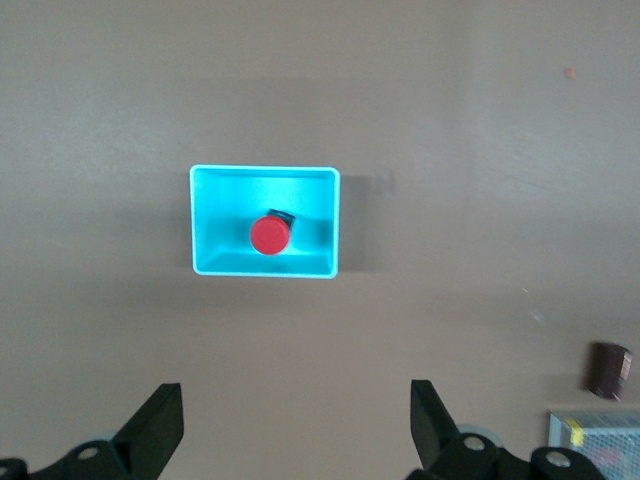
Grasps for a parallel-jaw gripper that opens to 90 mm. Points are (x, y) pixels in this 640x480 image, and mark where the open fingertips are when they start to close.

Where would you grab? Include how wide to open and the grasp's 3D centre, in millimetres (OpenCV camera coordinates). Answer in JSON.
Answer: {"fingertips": [[254, 210], [293, 253]], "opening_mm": 60, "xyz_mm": [-51, -13, 401]}

